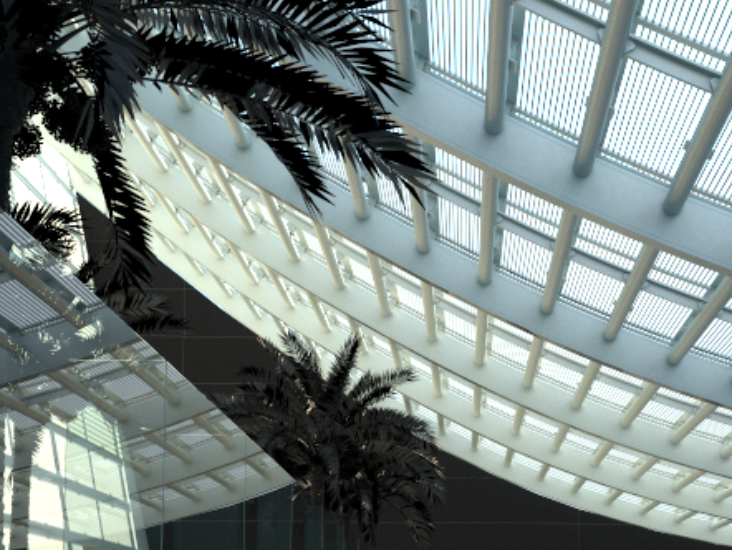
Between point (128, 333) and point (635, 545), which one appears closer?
point (128, 333)

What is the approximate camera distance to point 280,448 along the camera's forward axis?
2866 centimetres

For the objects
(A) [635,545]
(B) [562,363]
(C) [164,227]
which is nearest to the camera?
(B) [562,363]

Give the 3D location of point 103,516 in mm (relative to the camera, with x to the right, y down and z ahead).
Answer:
(-1156, 1067, 6480)

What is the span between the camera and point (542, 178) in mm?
14350

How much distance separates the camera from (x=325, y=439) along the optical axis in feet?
88.6

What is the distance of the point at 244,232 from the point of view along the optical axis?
89.0 feet

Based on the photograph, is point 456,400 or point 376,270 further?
point 456,400

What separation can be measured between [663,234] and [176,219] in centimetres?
1962

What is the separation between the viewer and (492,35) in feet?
40.3

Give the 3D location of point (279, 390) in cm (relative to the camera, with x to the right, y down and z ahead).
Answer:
(-160, 214, 2710)

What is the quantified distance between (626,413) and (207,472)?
54.7 feet

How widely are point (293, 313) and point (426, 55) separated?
18.6 m

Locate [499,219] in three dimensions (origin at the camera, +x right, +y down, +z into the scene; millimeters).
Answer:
(1595, -651, 17525)

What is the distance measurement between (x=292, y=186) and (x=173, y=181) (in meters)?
7.01

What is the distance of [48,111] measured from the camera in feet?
31.4

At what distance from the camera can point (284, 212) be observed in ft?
79.1

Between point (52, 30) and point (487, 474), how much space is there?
31056 millimetres

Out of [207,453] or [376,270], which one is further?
[376,270]

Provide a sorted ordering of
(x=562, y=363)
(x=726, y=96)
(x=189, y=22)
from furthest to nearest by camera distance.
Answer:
(x=562, y=363) → (x=726, y=96) → (x=189, y=22)

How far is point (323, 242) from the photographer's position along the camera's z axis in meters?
23.7

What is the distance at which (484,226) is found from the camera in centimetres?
1761

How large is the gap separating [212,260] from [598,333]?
584 inches
